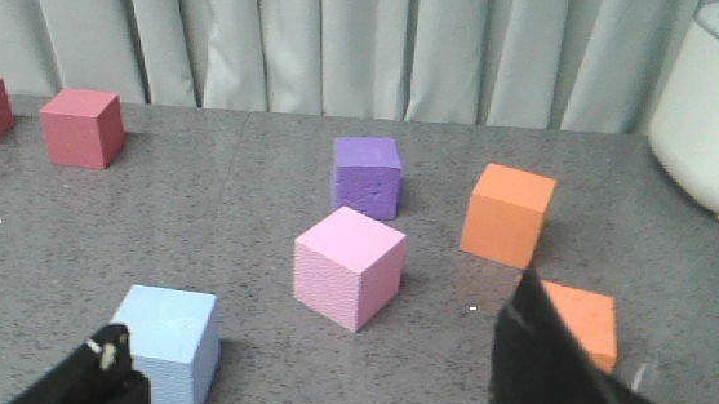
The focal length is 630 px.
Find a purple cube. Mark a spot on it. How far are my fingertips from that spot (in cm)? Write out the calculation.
Where the fingertips would meet: at (318, 364), depth ~ 11.7 cm
Purple cube: at (367, 160), depth ~ 58.3 cm
Forward = object depth - fingertip depth = 58.3 - 11.7 = 46.6 cm
Right of the fingertips ~ 5.7 cm
Down from the fingertips ~ -5.9 cm
Distance = sqrt(forward**2 + right**2 + down**2) = sqrt(46.6**2 + 5.7**2 + (-5.9)**2) = 47.3 cm
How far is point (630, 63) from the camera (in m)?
0.735
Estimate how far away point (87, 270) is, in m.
0.529
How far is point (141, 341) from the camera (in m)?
0.387
